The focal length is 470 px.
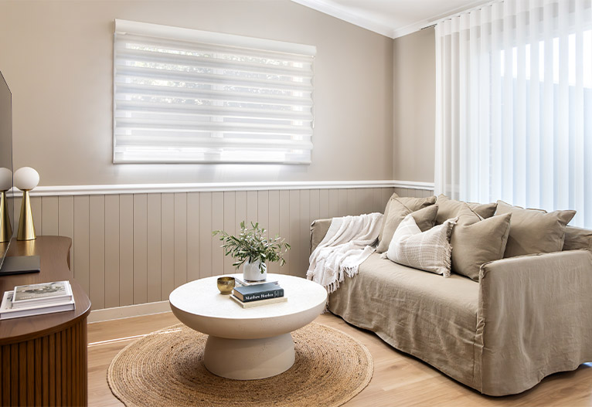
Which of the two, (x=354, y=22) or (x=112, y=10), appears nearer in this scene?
(x=112, y=10)

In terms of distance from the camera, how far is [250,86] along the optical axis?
370cm

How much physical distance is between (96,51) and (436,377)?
2.97 m

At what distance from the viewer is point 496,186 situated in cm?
338

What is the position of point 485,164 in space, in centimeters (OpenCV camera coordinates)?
(141, -29, 347)

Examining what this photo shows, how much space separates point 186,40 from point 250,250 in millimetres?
1802

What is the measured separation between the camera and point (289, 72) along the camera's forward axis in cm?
385

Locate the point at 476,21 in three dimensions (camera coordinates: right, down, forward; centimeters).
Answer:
(135, -137, 350)

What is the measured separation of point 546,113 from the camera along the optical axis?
9.89 feet

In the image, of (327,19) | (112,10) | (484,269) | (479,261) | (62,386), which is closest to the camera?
(62,386)

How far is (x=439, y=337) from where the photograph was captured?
2.48m

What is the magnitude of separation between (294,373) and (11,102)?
95.0 inches

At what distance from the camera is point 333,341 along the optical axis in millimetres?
2924

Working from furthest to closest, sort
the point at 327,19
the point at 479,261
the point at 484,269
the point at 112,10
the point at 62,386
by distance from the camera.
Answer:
the point at 327,19, the point at 112,10, the point at 479,261, the point at 484,269, the point at 62,386

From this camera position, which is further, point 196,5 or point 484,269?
point 196,5

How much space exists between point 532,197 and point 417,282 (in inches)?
42.8

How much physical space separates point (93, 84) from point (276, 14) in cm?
156

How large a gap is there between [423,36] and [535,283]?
8.33 ft

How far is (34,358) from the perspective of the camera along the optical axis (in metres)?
1.32

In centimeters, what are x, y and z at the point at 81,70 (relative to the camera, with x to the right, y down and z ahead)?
(-145, -90, 316)

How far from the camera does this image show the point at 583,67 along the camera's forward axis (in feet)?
9.29

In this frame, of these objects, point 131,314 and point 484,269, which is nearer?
point 484,269
